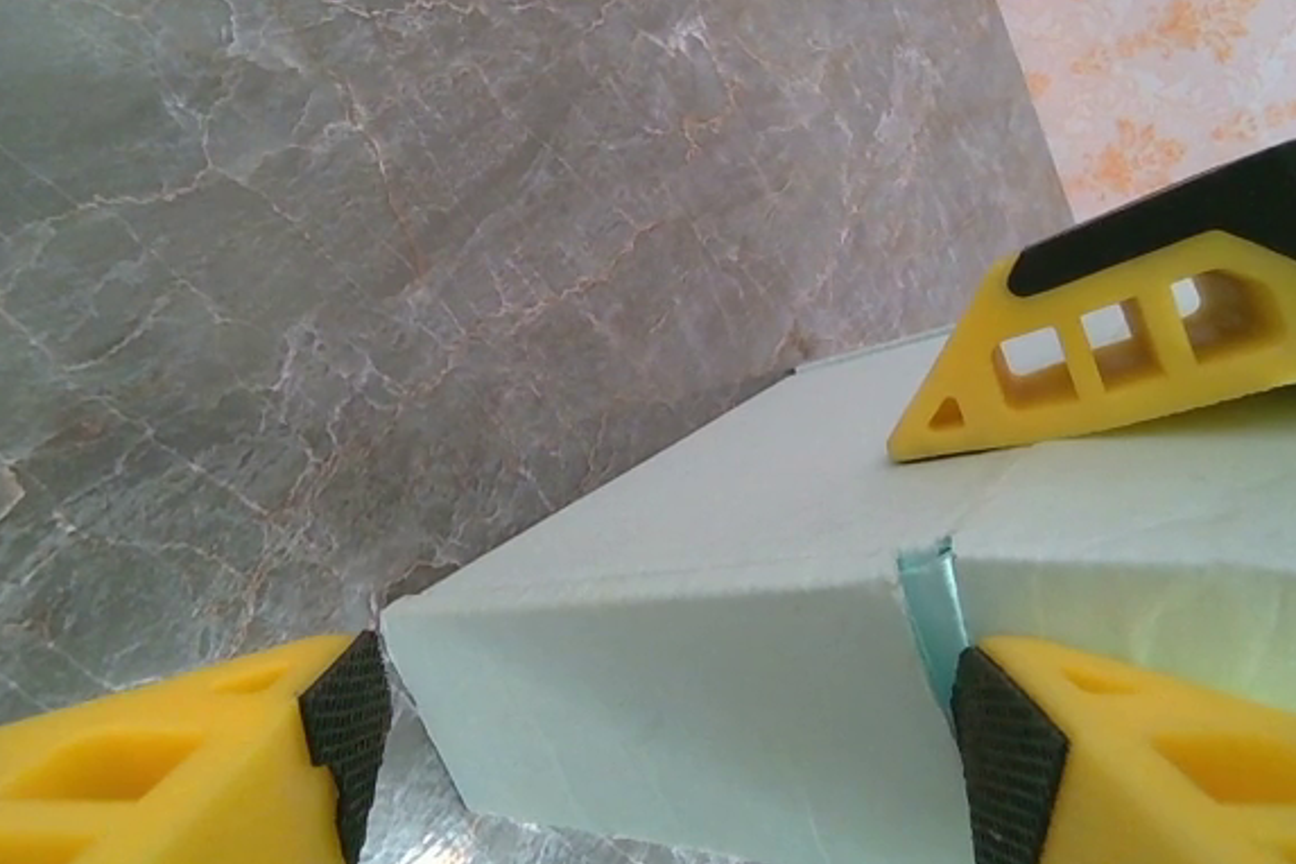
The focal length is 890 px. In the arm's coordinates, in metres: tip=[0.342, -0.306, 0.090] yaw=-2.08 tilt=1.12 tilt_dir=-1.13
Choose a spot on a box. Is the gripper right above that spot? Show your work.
Box: at (690, 573)
Spot straight below the gripper: (300, 683)
Error right in the image ~ 0.016 m
Error up in the image ~ 0.013 m
Image right, in the arm's axes = (cos(yaw), sin(yaw)) = (cos(-2.08), sin(-2.08)) = (-0.487, -0.873)
Image up, in the arm's axes = (-sin(yaw), cos(yaw)) = (0.873, -0.487)
Move = error right * image right + error up * image up = 0.016 * (-0.487, -0.873) + 0.013 * (0.873, -0.487) = (0.004, -0.020) m
Goal = tip + move = (0.342, -0.306) + (0.004, -0.020) = (0.346, -0.326) m
Length of the move = sqrt(0.004**2 + (-0.020)**2) = 0.02040 m
Lined up (within 0.02 m)? 0.02040 >= 0.02, so no
